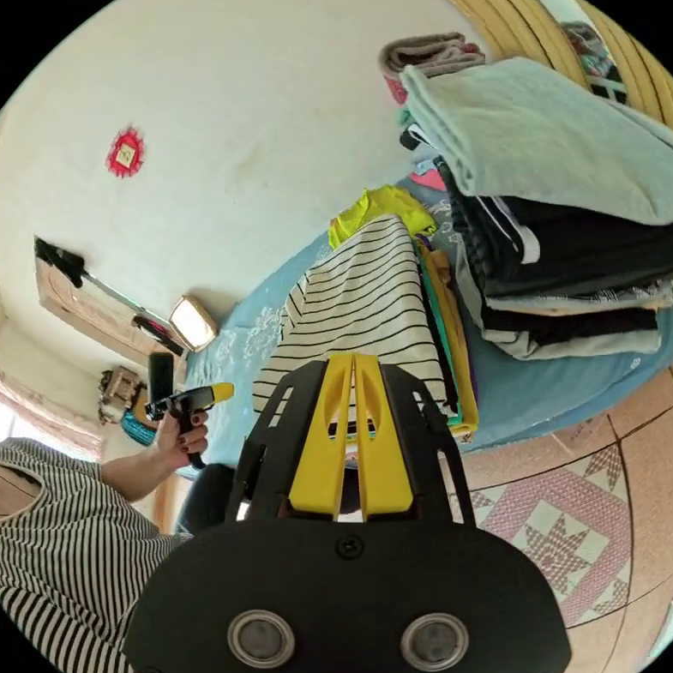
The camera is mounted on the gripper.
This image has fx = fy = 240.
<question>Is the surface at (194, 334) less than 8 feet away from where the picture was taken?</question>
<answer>yes</answer>
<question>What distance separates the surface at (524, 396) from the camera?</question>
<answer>Looks like 1.0 feet.</answer>
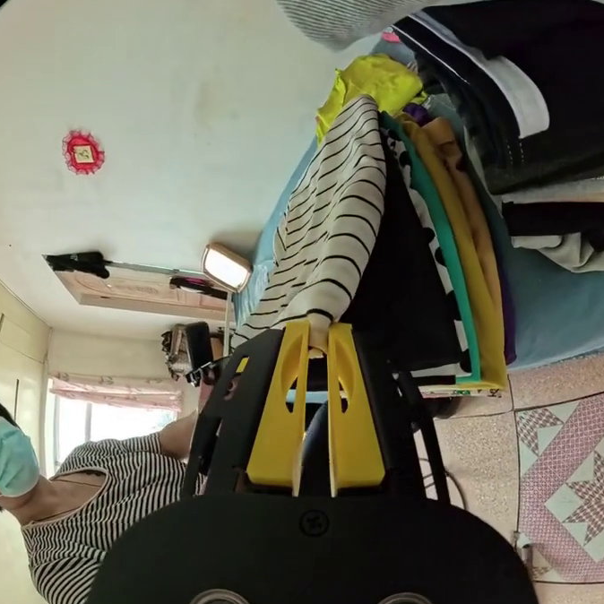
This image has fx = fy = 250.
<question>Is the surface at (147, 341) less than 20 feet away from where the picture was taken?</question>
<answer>yes</answer>
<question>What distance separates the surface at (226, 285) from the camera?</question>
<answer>Looks like 6.4 feet.</answer>
